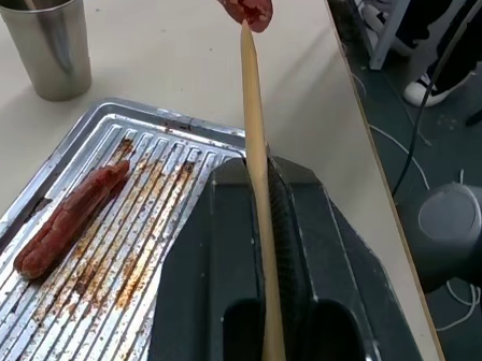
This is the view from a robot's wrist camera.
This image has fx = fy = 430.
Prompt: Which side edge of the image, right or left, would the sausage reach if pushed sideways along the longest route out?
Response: right

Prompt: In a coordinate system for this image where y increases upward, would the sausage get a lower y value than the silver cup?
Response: yes

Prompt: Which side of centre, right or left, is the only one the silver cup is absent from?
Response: right

